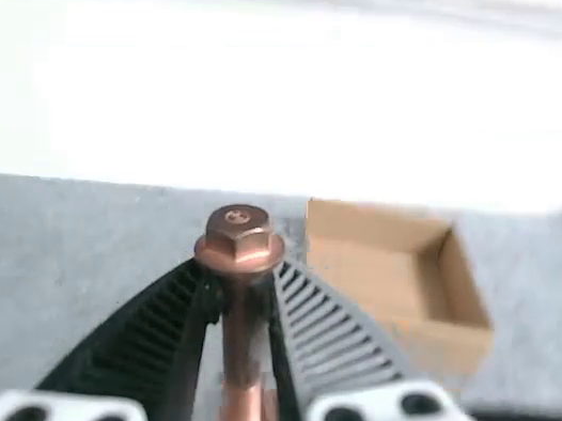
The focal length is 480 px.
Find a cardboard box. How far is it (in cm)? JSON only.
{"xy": [399, 263], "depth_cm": 50.8}
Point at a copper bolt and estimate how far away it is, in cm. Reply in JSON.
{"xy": [239, 247], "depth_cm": 11.3}
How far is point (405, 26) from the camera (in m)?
0.470
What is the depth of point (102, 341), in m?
0.093
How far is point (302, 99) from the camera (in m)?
0.512
